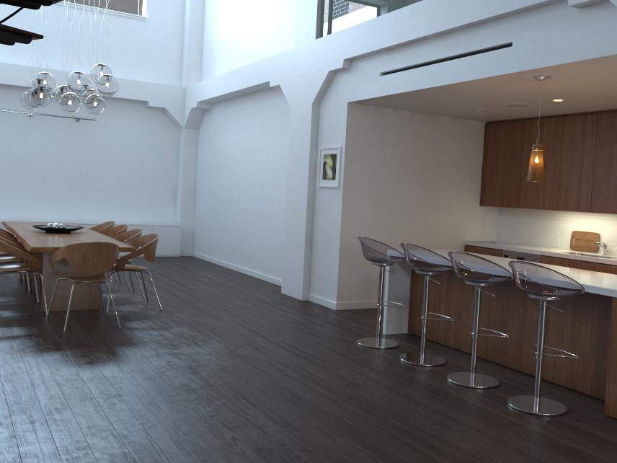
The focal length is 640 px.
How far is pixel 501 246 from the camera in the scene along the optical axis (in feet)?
26.6

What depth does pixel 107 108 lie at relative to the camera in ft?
40.2

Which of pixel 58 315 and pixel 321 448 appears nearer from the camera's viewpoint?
pixel 321 448

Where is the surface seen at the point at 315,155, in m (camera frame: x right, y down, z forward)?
(0.09, -0.98, 8.25)

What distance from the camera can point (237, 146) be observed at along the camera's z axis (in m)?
11.1

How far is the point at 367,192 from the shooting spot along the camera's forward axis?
7.85 m

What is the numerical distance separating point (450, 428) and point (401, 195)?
178 inches

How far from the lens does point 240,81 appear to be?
10234mm

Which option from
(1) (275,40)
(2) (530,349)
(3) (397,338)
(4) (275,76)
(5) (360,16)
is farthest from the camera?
(1) (275,40)

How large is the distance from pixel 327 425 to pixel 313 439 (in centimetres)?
25

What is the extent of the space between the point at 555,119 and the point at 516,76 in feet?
8.18

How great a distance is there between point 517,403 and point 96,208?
384 inches

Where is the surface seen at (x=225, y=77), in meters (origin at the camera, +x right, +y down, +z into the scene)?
(-1.41, -2.61, 10.81)

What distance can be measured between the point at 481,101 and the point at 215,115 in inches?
247

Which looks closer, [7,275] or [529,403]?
[529,403]

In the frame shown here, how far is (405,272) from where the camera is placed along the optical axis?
656 cm

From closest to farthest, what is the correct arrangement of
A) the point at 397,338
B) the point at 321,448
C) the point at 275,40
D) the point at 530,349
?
1. the point at 321,448
2. the point at 530,349
3. the point at 397,338
4. the point at 275,40

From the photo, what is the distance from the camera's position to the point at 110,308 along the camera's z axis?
7.17 m

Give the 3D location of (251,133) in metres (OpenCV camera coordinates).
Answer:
(-0.95, -1.63, 10.57)

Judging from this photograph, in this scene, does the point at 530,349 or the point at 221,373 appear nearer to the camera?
the point at 221,373

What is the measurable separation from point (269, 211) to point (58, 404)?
612 centimetres

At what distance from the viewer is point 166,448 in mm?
3427

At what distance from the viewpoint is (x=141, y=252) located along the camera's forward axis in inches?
276
